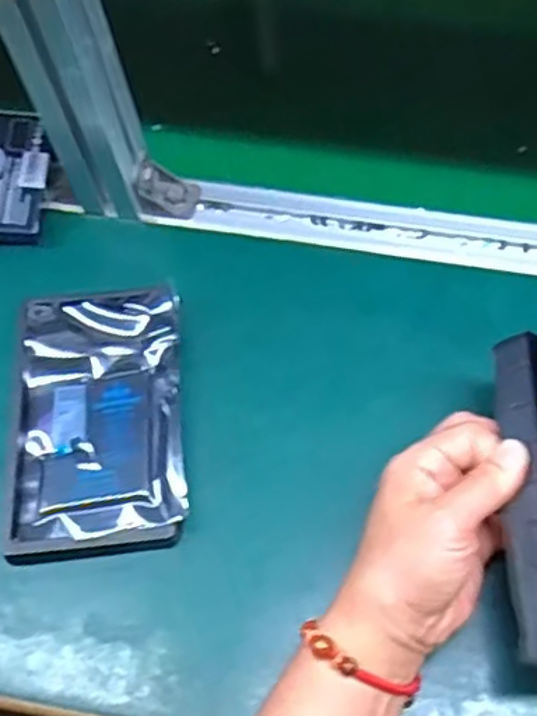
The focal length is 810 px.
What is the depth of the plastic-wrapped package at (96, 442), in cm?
46.5
